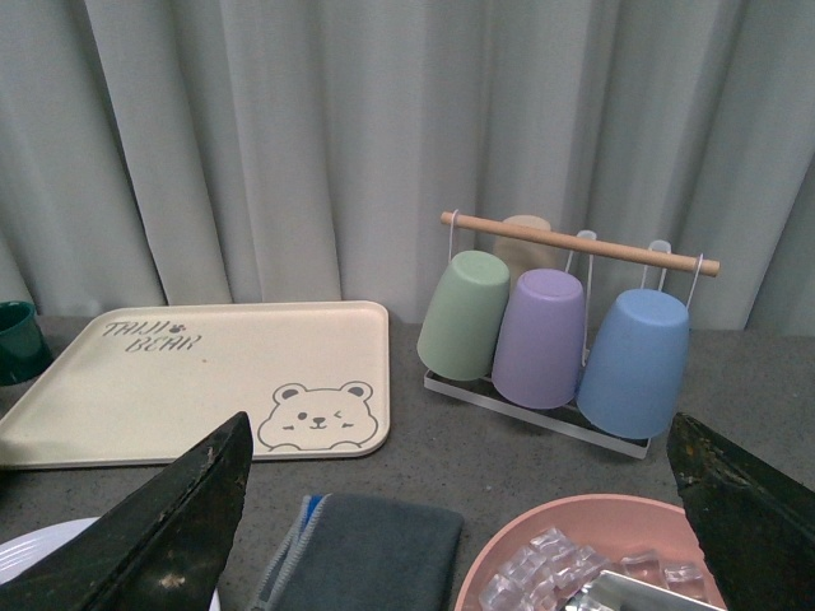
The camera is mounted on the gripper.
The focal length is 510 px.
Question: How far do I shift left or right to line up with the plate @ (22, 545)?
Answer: Maybe 0.28 m left.

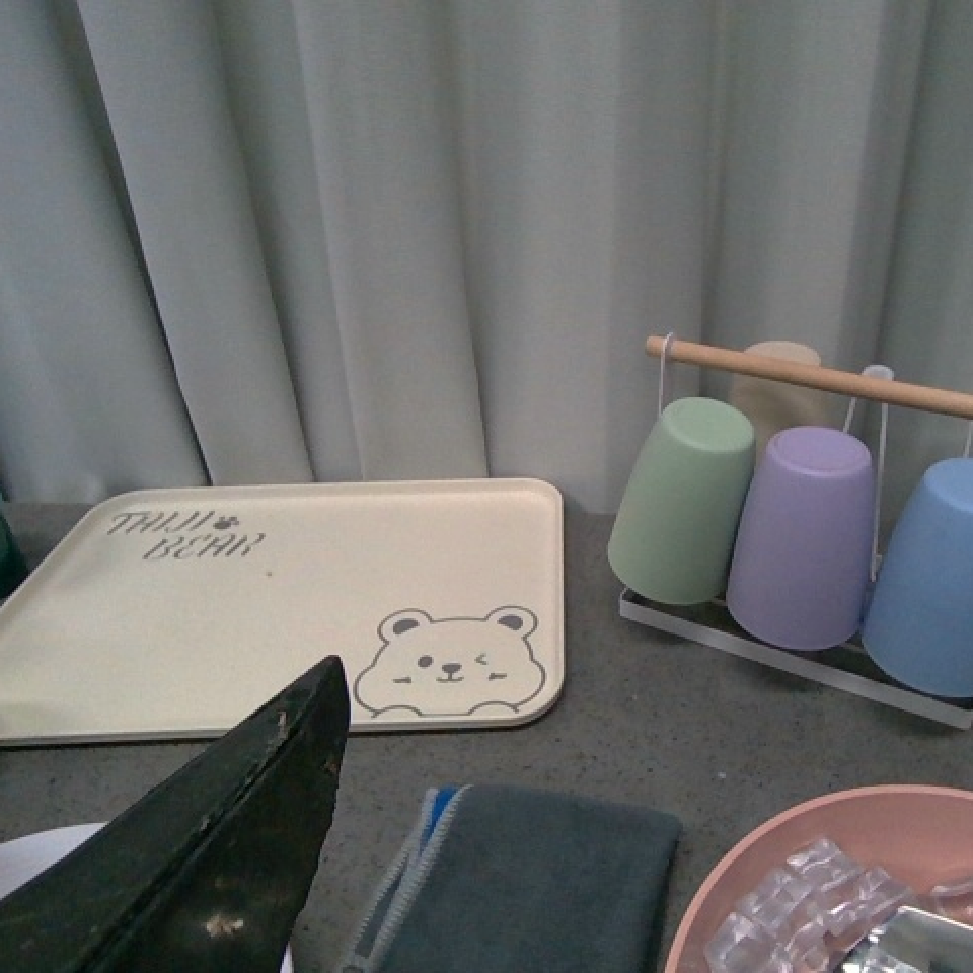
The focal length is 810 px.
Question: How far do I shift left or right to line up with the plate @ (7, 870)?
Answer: Maybe 0.27 m left.

